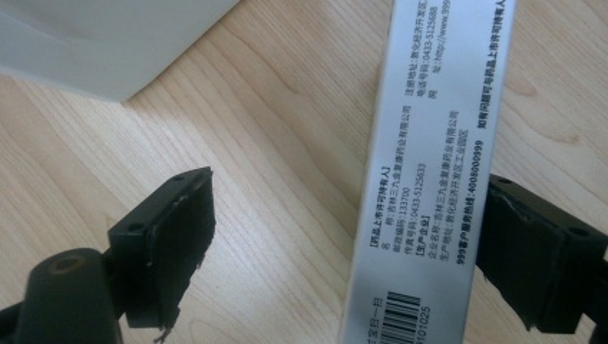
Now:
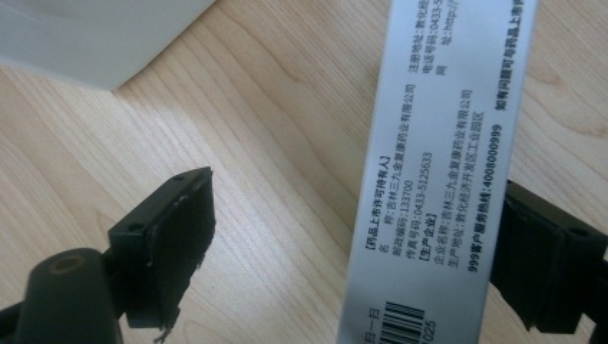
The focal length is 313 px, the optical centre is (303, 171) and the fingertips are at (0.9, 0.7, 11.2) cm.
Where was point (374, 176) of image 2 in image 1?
[377, 184]
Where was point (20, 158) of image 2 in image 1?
[32, 165]
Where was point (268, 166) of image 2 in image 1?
[269, 173]
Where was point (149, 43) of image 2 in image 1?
[158, 58]
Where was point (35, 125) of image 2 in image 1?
[47, 134]
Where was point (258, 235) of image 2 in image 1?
[260, 237]
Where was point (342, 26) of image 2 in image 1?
[337, 42]
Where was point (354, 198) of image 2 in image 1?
[352, 202]
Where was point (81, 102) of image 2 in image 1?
[91, 113]
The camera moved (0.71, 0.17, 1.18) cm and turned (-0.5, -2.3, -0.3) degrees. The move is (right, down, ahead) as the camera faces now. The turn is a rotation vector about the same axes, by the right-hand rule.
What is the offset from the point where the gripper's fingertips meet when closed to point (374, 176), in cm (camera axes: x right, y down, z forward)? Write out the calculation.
Match in image 1: (377, 184)
Lens distortion: small
Without the rotation = (377, 184) rotated by (0.5, 2.3, 0.3) degrees = (390, 182)
Parallax in x = 390 − 374 = 16 px
Pixels from centre = 390 − 303 = 87 px
Depth = (focal length × move right − pixels from centre × move ahead) / parallax = (313 × 0.71 − 87 × 1.18) / 16 = (222.23 − 102.66) / 16 = 119.57 / 16 = 7.5 cm
Right of the camera = (x − centre x) × depth / focal length = (374 − 303) × 7.5 / 313 = 1.7 cm
Down from the camera = (y − centre y) × depth / focal length = (176 − 171) × 7.5 / 313 = 0.1 cm
From the fingertips = (right, down, depth) − fingertips = (1.7, 0.1, 7.5) − (0.9, 0.7, 11.2) = (0.8, -0.6, -3.7) cm
Would the fingertips close on that exact spot? maybe
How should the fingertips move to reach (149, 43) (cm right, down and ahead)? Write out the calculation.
Match in image 1: (158, 58)
Lens distortion: small
Without the rotation = (158, 58) rotated by (0.5, 2.3, 0.3) degrees = (173, 56)
Parallax in x = 173 − 149 = 24 px
Pixels from centre = 173 − 303 = -130 px
Depth = (focal length × move right − pixels from centre × move ahead) / parallax = (313 × 0.71 − (-130) × 1.18) / 24 = (222.23 − (-153.4)) / 24 = 375.63 / 24 = 15.7 cm
Right of the camera = (x − centre x) × depth / focal length = (149 − 303) × 15.7 / 313 = -7.7 cm
Down from the camera = (y − centre y) × depth / focal length = (43 − 171) × 15.7 / 313 = -6.4 cm
From the fingertips = (right, down, depth) − fingertips = (-7.7, -6.4, 15.7) − (0.9, 0.7, 11.2) = (-8.6, -7.1, 4.5) cm
Would the fingertips close on that exact spot? no
